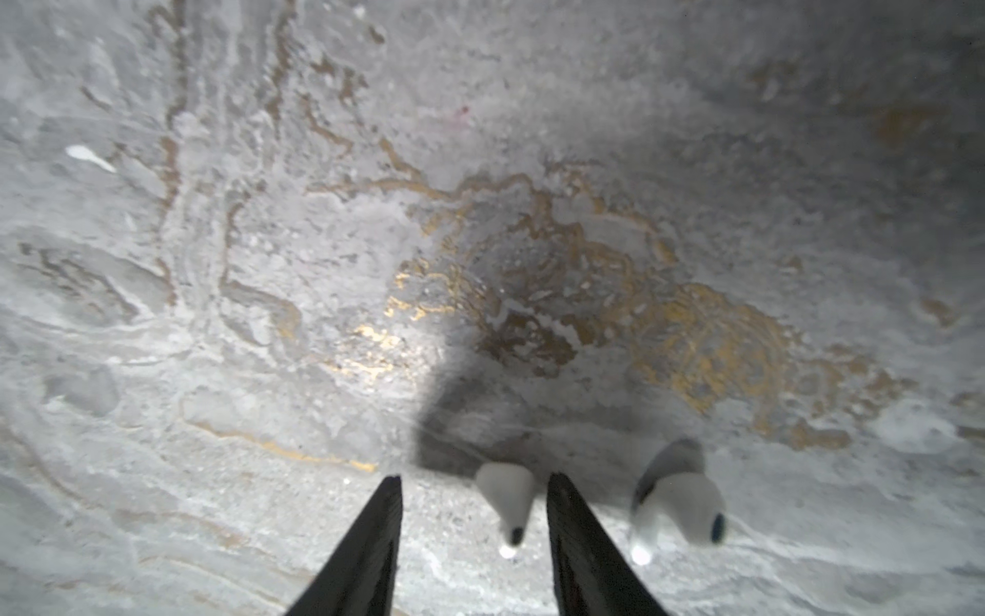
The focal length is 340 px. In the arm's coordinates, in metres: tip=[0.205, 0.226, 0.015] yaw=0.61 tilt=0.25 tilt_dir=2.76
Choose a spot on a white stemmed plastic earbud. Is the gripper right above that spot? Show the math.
White stemmed plastic earbud: at (508, 484)
Where the gripper would land: (481, 487)
Gap right in the picture ≈ 0.008 m
Gap up in the picture ≈ 0.002 m
Picture right, in the arm's axes = (cos(yaw), sin(yaw)) = (cos(0.61), sin(0.61)) = (0.820, 0.573)
Picture up, in the arm's axes = (-sin(yaw), cos(yaw)) = (-0.573, 0.820)
Move = gap right × picture right + gap up × picture up = 0.008 × (0.820, 0.573) + 0.002 × (-0.573, 0.820) = (0.005, 0.006) m
New position = tip + move = (0.205, 0.226) + (0.005, 0.006) = (0.210, 0.232) m
Length of the move = √(0.005² + 0.006²) = 0.008 m
Lined up (within 0.02 m)? 0.008 < 0.02, so yes
